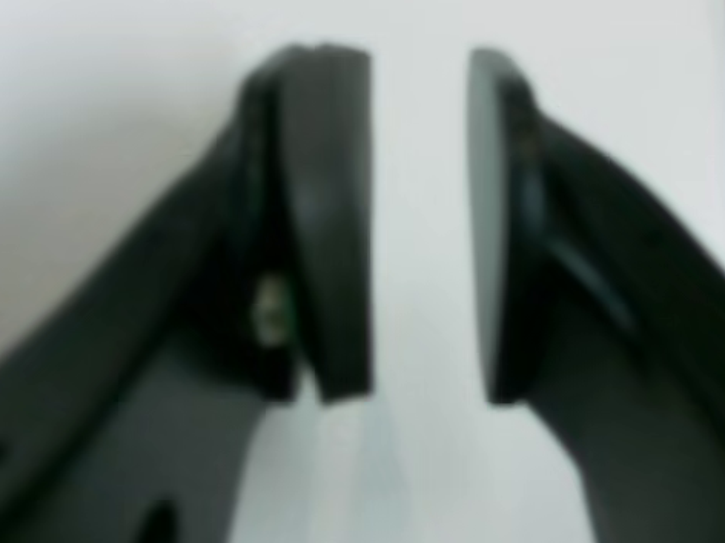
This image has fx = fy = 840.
how far away is the surface at column 112, row 338 from the surface at column 498, row 529
(Unit: millimeters) Leave out the unit.
=> 146
The surface at column 112, row 338 or the surface at column 596, row 91: which one is farther away from the camera?
=> surface at column 596, row 91
How far does the camera sit from the surface at column 624, row 442? (Unit: millimeters) Leave out the unit.
=> 74
Estimate the distance between the camera and the surface at column 369, row 516. (Unit: millimeters) Leave out the unit.
=> 199
